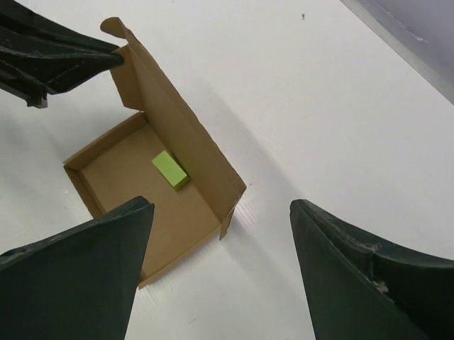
Please determine how far apart the small green block at (166, 164) and the box at (112, 171) are. No need to be exact.
9 centimetres
How much does the small green block measure along its longest side? No need to be exact.
5 centimetres
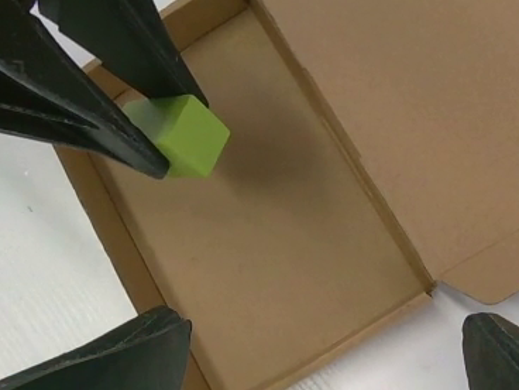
Please determine how far apart the box at (453, 105) and the small green block at (184, 129) are. No need to be exact.
13 centimetres
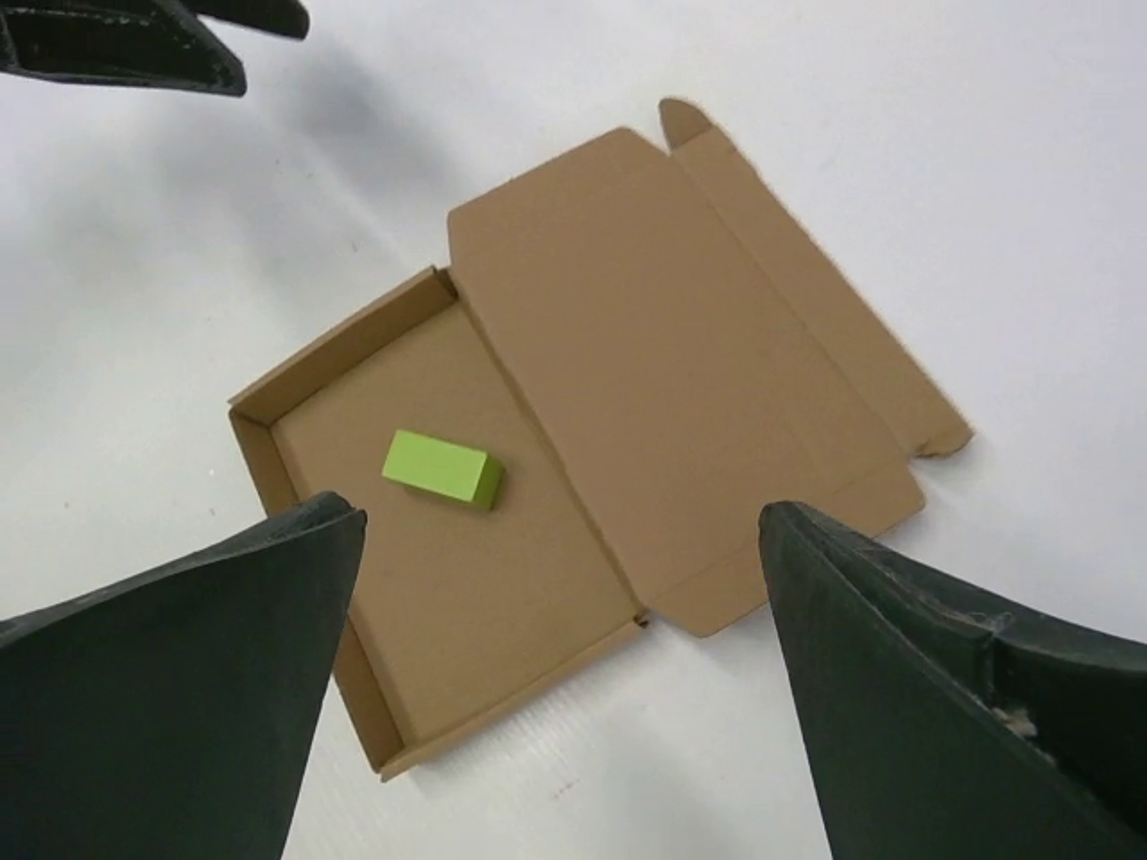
Please determine how far apart the box at (635, 332) and the small yellow-green rectangular block at (439, 466) are. No need to be exact.
11 centimetres
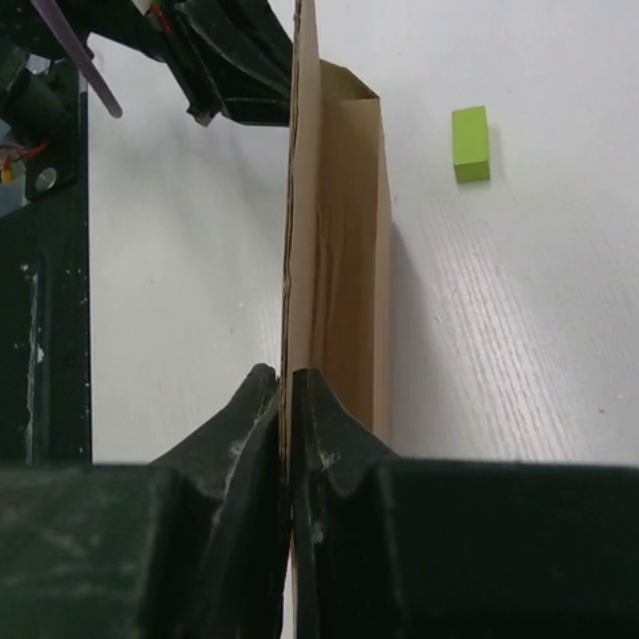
Please determine how far apart the paper box at (336, 313) and the small green block at (469, 120) are. No need to be exact.
25 centimetres
